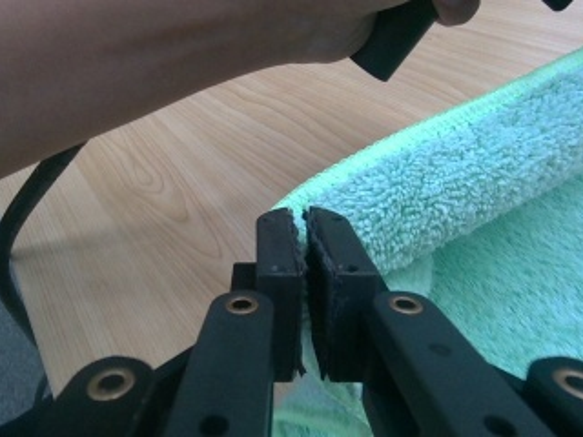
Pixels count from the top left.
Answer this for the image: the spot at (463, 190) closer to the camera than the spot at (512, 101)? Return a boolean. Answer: true
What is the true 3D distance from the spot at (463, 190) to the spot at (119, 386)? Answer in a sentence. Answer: The distance of the spot at (463, 190) from the spot at (119, 386) is about 10.6 cm.
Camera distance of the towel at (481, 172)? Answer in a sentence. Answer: The camera is separated from the towel at (481, 172) by 12.7 cm.
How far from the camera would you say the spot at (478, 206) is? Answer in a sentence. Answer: The camera sees the spot at (478, 206) at a depth of 12.0 cm.
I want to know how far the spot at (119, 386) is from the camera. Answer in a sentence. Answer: The depth of the spot at (119, 386) is 5.4 cm.
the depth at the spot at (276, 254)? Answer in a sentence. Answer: The camera depth at the spot at (276, 254) is 8.3 cm.
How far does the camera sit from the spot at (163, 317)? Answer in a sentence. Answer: The range from the camera to the spot at (163, 317) is 19.4 cm.
